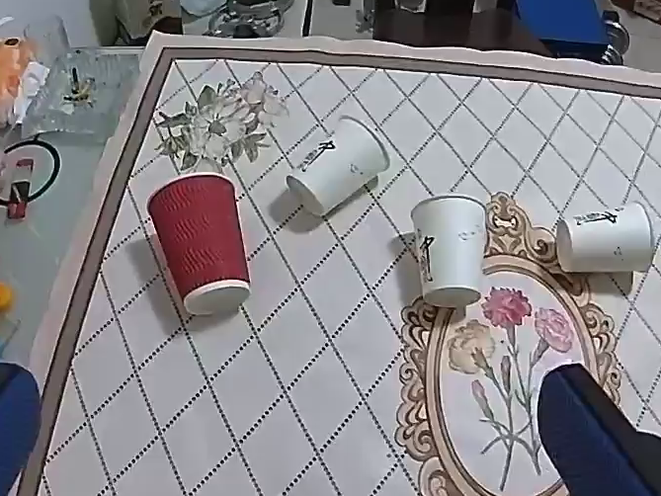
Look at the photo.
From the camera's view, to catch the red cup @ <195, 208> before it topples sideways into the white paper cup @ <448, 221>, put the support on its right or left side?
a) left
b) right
b
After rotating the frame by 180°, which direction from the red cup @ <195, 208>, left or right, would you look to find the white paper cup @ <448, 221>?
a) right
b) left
b
